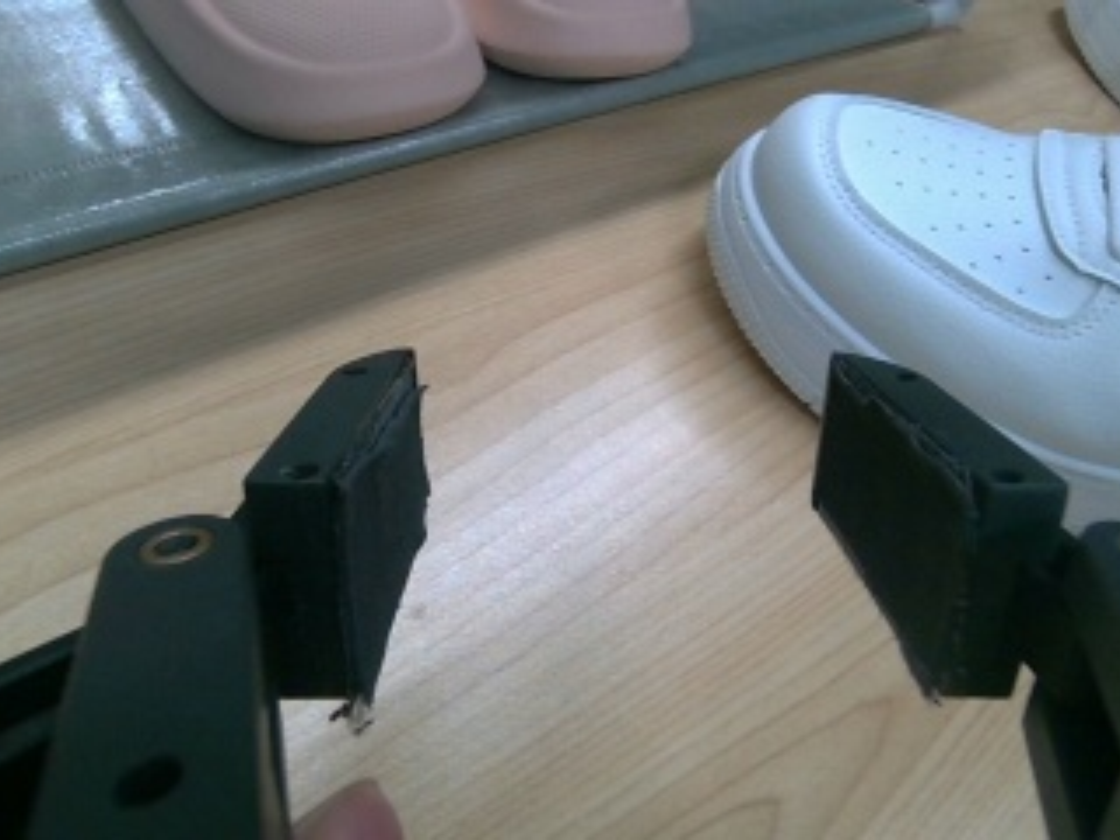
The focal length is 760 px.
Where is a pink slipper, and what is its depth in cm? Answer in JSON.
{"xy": [320, 71], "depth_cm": 20.0}
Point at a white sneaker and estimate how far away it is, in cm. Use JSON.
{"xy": [1072, 271], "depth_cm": 18.6}
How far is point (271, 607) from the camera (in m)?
0.078
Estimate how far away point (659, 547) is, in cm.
18.6
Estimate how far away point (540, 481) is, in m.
0.188
